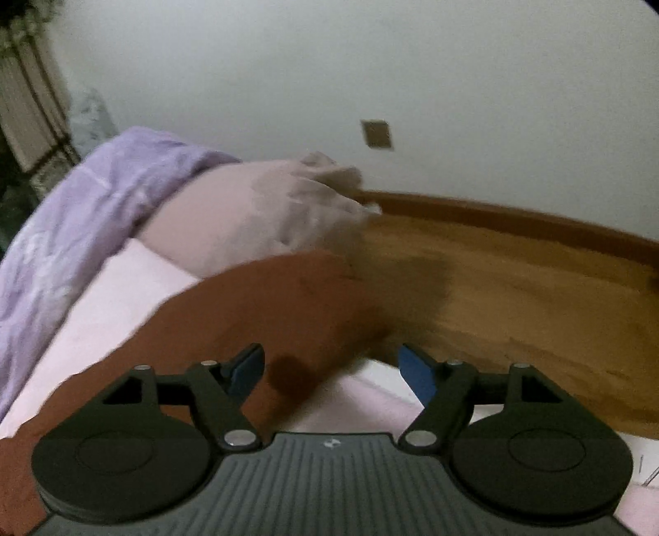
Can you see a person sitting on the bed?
No, nobody is there.
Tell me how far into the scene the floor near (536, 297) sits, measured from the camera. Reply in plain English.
I'd say 62.5 cm.
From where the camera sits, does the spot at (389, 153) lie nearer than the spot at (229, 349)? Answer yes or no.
No
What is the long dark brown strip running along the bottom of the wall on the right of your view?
It is a baseboard.
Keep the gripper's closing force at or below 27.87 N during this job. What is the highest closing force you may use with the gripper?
You may use a closing force of up to 27.87 N.
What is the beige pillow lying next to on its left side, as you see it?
The beige pillow is next to a bunched-up lilac cover.
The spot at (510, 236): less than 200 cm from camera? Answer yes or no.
Yes
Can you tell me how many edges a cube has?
A cube has twelve edges.
